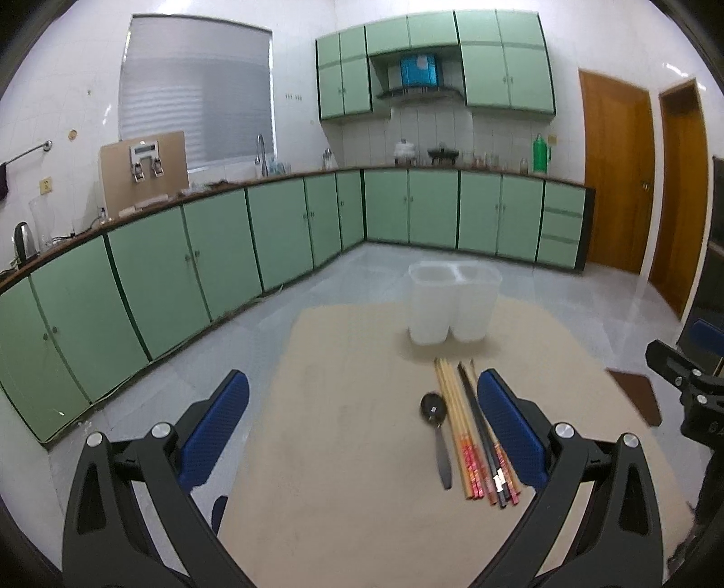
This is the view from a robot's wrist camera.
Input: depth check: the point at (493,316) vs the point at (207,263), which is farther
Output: point at (207,263)
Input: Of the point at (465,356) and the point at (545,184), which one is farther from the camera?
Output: point at (545,184)
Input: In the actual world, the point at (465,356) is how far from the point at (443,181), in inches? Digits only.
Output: 83.5
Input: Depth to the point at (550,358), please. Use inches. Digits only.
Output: 15.5
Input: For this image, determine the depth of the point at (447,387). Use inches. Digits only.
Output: 14.6
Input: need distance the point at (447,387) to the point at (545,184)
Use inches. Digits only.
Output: 84.8
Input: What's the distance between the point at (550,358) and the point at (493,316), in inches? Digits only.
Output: 6.2
